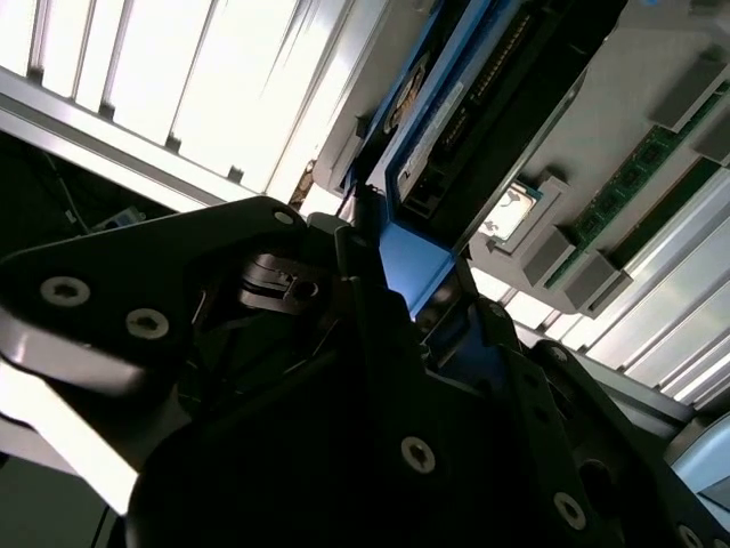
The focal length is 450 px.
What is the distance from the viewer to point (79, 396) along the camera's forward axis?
6.3 cm

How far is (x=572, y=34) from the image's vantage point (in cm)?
10.7

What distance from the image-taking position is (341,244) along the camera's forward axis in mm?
112

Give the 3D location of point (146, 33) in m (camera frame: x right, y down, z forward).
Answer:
(-0.114, -0.126, 0.236)

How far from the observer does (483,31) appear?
0.120m

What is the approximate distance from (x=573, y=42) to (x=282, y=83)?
17.6 cm

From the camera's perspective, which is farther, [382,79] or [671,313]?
[671,313]

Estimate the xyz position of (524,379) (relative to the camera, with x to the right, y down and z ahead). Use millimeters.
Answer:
(33, 22, 92)

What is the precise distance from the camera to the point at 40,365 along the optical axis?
0.202ft

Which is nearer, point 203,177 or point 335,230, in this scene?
point 335,230

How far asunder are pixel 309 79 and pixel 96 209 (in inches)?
44.40

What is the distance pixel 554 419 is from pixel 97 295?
0.269 feet

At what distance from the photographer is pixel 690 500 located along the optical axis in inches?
3.50

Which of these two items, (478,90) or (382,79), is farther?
(382,79)

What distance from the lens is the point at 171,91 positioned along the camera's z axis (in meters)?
0.251

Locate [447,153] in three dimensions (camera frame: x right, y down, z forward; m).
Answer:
(0.023, -0.032, 0.120)

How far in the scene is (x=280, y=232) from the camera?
10.4cm

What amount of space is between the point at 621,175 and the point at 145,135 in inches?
10.92

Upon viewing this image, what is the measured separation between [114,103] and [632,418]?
1.461 ft

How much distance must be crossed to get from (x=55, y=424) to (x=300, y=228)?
0.064 metres

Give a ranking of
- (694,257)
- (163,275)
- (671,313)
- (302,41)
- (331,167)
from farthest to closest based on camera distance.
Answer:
(671,313)
(694,257)
(331,167)
(302,41)
(163,275)

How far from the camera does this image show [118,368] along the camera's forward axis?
6.1cm

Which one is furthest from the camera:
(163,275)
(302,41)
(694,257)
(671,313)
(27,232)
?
(27,232)
